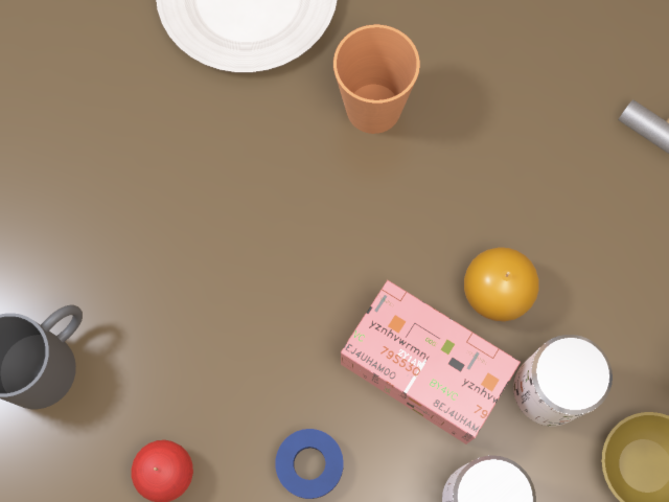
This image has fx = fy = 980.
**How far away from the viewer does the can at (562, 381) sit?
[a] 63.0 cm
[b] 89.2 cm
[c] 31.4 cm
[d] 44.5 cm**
b

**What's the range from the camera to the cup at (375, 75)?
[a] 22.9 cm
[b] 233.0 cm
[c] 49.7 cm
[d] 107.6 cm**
d

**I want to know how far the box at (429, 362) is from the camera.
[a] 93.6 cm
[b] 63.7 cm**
a

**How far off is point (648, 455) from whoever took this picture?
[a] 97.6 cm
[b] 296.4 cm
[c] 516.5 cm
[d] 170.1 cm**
a

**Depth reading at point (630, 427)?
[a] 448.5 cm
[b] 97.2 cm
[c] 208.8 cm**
b

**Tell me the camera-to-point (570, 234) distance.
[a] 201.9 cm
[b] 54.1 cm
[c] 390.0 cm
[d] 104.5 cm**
d

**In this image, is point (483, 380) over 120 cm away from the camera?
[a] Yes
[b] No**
b

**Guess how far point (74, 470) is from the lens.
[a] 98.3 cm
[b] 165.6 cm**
a

